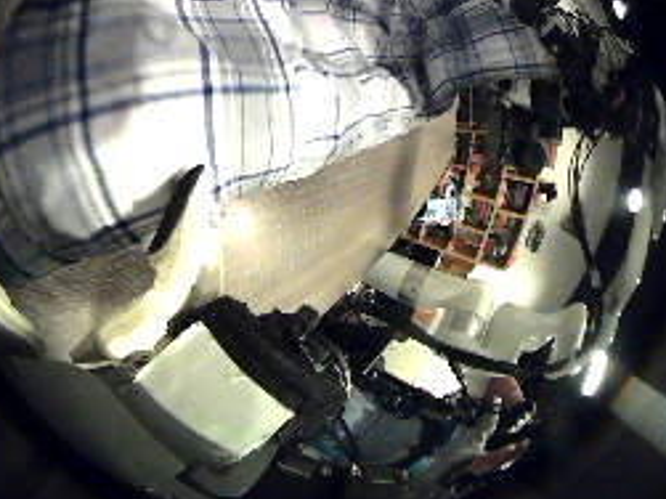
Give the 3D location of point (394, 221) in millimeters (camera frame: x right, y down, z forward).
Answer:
(107, -44, 352)

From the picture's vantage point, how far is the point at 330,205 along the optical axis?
0.189 metres

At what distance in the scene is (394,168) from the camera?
0.885ft

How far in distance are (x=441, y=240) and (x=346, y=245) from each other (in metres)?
2.714

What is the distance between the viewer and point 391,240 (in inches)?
14.91

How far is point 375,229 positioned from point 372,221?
2.2 centimetres

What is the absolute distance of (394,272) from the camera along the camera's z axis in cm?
45.7

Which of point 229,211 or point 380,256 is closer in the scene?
point 229,211

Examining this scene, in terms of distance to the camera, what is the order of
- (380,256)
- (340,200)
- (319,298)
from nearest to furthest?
(340,200) < (319,298) < (380,256)

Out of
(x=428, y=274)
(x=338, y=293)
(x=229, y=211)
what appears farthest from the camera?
(x=428, y=274)

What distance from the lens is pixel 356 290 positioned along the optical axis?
0.562 metres

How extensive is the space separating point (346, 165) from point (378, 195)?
92 mm

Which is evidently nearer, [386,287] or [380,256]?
[380,256]

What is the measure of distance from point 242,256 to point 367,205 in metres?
0.164

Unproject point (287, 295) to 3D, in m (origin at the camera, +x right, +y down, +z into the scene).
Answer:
(-0.043, 0.047, 0.204)

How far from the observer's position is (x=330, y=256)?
0.230m

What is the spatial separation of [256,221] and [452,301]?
409mm

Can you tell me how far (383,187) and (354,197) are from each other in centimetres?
7.2

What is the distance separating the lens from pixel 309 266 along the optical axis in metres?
0.208

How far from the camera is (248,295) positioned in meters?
0.162

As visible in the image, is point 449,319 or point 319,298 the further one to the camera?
point 449,319

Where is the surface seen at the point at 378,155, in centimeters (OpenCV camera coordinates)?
(5.7, -10.7, 22.0)

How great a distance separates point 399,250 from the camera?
7.674 ft
